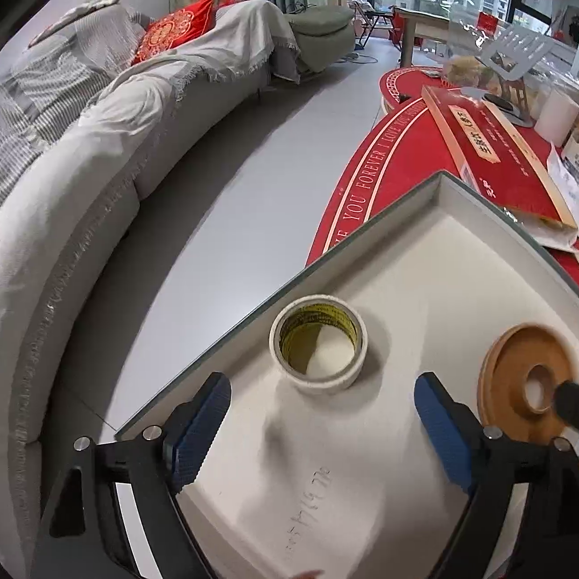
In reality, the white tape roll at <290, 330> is 49 mm wide.
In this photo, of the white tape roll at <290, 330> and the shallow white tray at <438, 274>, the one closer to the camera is the white tape roll.
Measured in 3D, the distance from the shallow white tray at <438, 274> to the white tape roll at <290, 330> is 108 mm.
